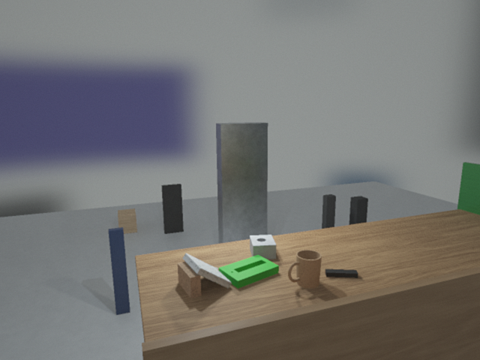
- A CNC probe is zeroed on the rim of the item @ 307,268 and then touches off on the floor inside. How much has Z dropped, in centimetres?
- 9.4 centimeters.
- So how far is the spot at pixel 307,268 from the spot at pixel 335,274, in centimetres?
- 14.3 centimeters.
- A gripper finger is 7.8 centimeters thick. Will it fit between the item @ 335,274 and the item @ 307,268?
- Nope.
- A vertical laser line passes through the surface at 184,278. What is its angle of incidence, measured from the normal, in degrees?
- 89 degrees.
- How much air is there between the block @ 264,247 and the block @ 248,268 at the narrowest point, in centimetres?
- 1.5 centimeters.
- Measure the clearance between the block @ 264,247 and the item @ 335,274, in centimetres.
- 19.3 centimeters.
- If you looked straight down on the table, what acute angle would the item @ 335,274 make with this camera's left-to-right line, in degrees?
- 6 degrees.
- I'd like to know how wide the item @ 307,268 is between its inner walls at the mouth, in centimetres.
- 7.2 centimeters.
